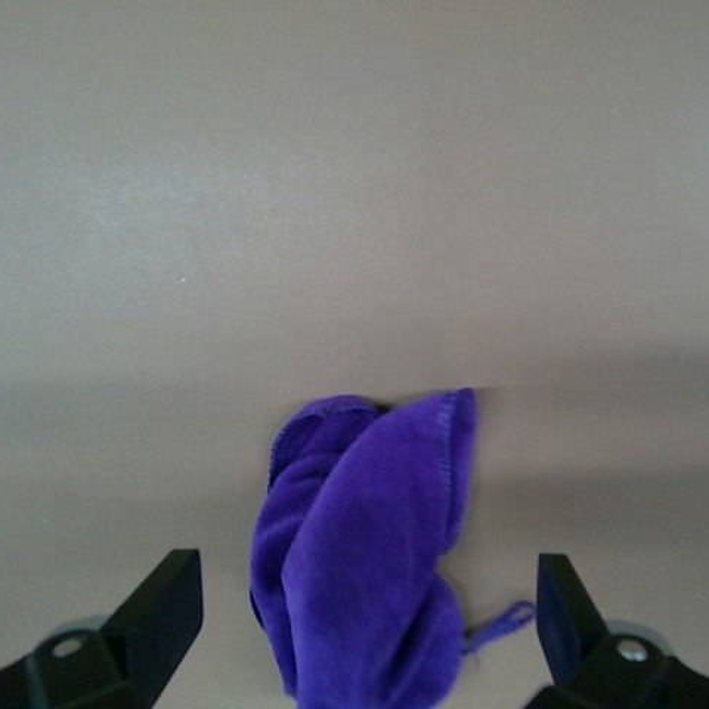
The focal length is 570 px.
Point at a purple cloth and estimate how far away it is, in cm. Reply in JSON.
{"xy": [358, 613], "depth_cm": 23.2}
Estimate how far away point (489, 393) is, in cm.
29.0
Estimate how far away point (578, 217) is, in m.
0.28
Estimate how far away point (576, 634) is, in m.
0.11
